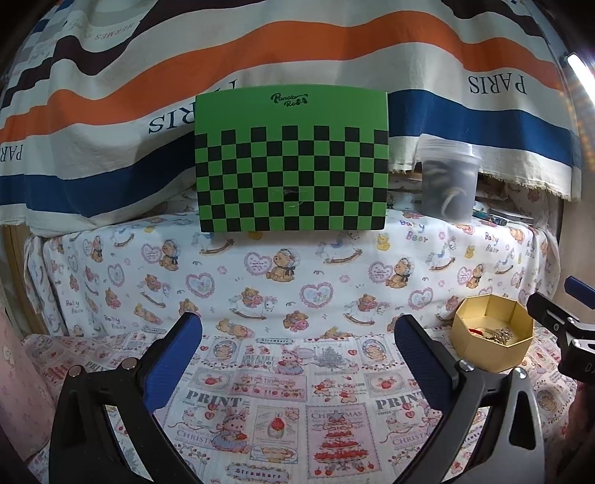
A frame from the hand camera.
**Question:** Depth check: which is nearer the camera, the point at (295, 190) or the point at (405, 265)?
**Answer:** The point at (295, 190) is the nearer one.

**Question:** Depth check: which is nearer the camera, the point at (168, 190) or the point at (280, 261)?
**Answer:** The point at (280, 261) is the nearer one.

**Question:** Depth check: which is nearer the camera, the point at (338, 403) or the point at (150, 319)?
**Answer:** The point at (338, 403) is the nearer one.

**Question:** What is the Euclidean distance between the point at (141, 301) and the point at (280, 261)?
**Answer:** Approximately 199 mm.

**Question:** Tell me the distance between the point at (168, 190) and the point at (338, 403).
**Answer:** Looks like 337 mm.

